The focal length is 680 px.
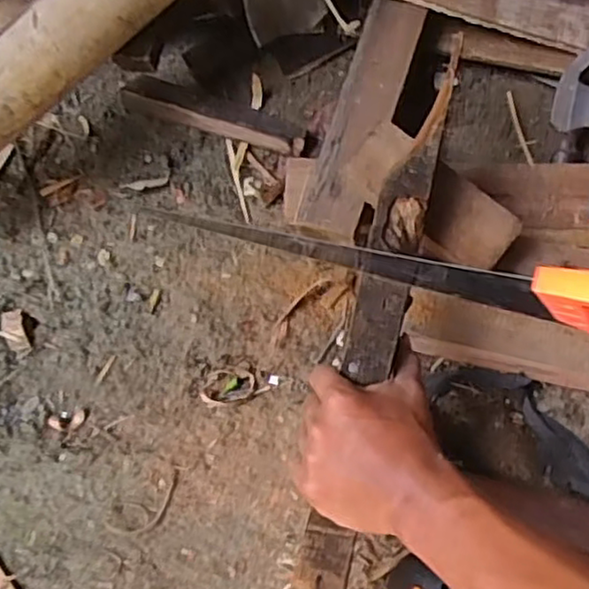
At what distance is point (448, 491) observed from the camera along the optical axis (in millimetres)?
390

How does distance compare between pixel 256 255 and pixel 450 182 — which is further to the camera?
pixel 256 255

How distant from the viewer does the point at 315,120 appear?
67.8 cm

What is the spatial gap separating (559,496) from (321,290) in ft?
0.942

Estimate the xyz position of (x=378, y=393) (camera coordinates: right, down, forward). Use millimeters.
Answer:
(58, 66, 448)

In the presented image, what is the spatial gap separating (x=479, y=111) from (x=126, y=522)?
0.509m

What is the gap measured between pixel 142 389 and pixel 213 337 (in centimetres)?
8.3

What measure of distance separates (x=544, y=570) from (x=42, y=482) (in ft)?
1.575

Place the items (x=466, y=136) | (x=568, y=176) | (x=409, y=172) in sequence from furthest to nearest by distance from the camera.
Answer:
(x=466, y=136) > (x=568, y=176) > (x=409, y=172)

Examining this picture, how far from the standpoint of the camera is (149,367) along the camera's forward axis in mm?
678

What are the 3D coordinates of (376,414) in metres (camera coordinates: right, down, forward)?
(0.054, 0.077, 0.432)

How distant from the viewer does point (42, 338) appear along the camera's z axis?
0.699 meters

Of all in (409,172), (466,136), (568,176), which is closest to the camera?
(409,172)

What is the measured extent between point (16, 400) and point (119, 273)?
0.494 feet

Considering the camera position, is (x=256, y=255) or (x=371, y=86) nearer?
(x=371, y=86)

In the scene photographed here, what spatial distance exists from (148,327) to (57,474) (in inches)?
5.94

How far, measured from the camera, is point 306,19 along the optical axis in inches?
26.64

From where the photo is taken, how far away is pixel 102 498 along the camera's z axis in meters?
0.642

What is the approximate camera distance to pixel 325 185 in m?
0.594

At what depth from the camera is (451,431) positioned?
601 mm

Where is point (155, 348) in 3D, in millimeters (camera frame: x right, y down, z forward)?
(-127, 51, 679)

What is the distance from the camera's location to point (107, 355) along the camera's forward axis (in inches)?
26.97

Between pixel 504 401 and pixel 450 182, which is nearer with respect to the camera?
pixel 450 182
